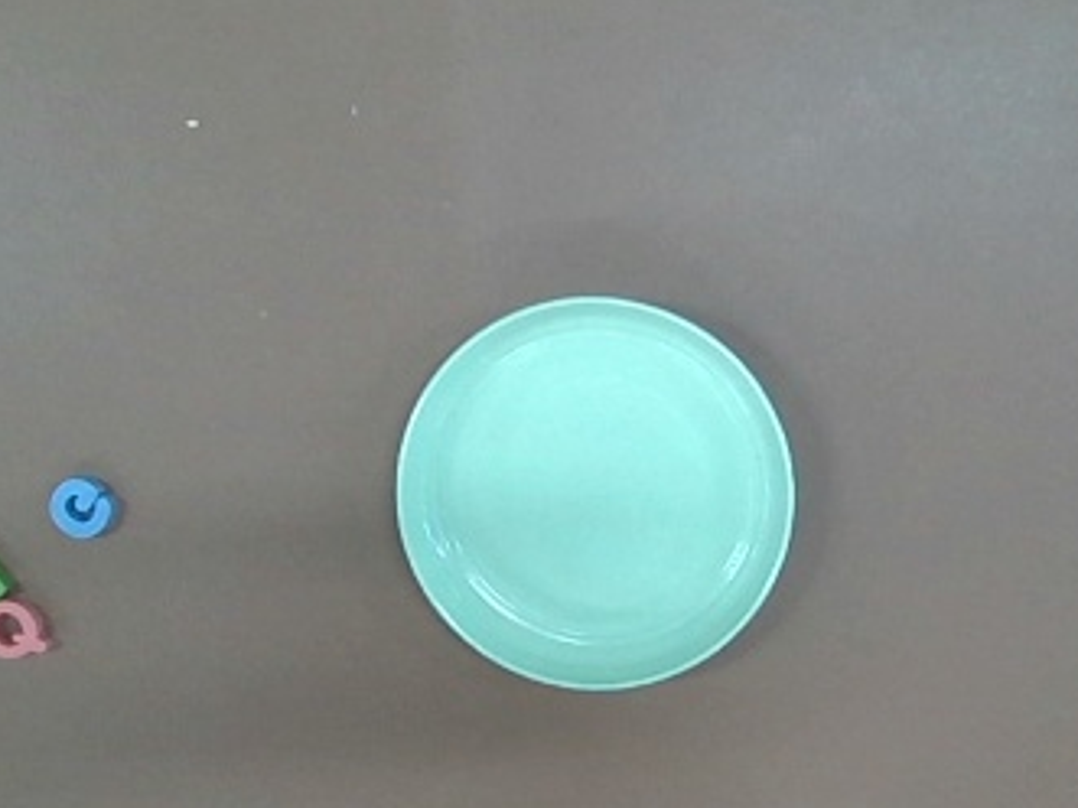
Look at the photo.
[INFO] the light green plate span across (mm): 198
